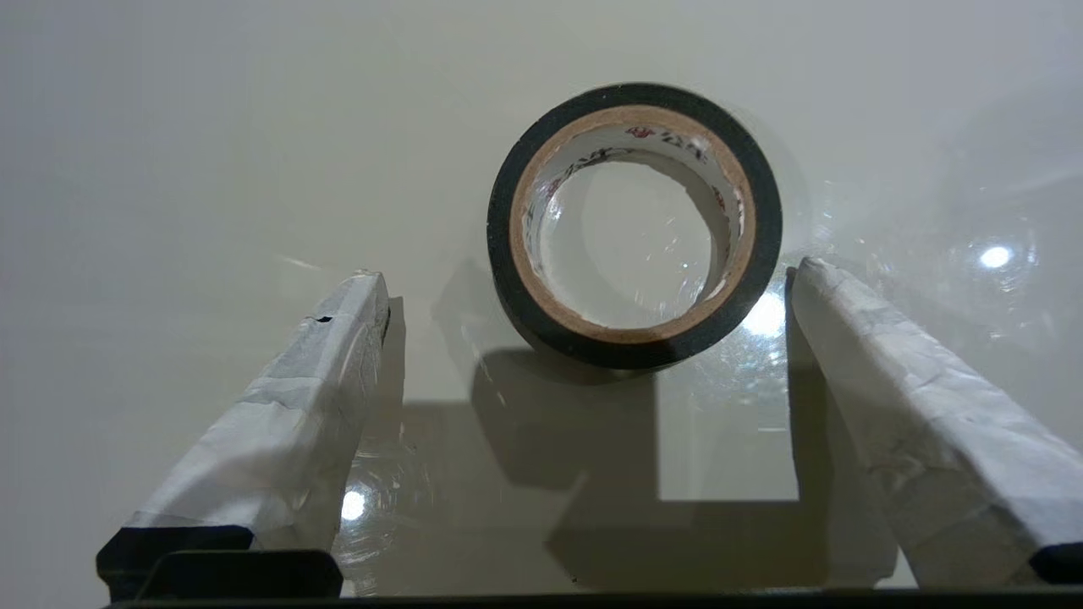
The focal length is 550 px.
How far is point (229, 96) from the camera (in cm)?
16.9
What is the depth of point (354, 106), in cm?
16.1
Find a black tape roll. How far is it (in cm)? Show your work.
Location: (626, 356)
Opposite edges: (487, 226), (781, 226)
Size in the image = 781 - 487 = 294 px
Physical size: about 6.8 cm
Distance = focal length * physical size / size in the image = 550 * 6.8 / 294 = 12.7 cm
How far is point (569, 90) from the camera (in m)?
0.150
